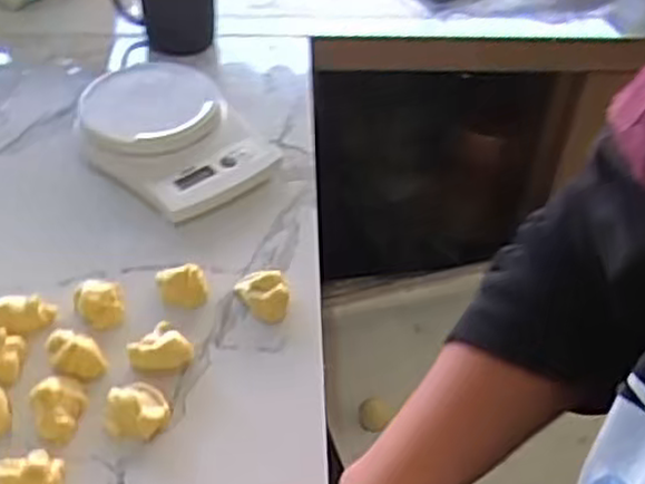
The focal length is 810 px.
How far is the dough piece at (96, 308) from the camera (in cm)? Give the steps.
Opposite edges: (99, 279), (99, 330)
Real span: about 3.9 cm
Span in the image = 330 - 279 = 51 px
Depth = focal length * real span / span in the image = 810 * 3.9 / 51 = 61.9 cm
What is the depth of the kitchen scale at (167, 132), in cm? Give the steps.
Opposite edges: (106, 73), (230, 201)
Real span: about 16.5 cm
Span in the image = sqrt((230 - 106)^2 + (201 - 73)^2) = 178 px
Depth = focal length * real span / span in the image = 810 * 16.5 / 178 = 75.1 cm
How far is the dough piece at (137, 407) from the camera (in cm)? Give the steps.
Opposite edges: (104, 411), (170, 411)
Real span: about 4.4 cm
Span in the image = 170 - 104 = 66 px
Depth = focal length * real span / span in the image = 810 * 4.4 / 66 = 54.0 cm
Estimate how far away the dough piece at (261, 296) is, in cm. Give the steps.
Opposite edges: (234, 292), (289, 292)
Real span: about 4.2 cm
Span in the image = 289 - 234 = 55 px
Depth = focal length * real span / span in the image = 810 * 4.2 / 55 = 61.9 cm
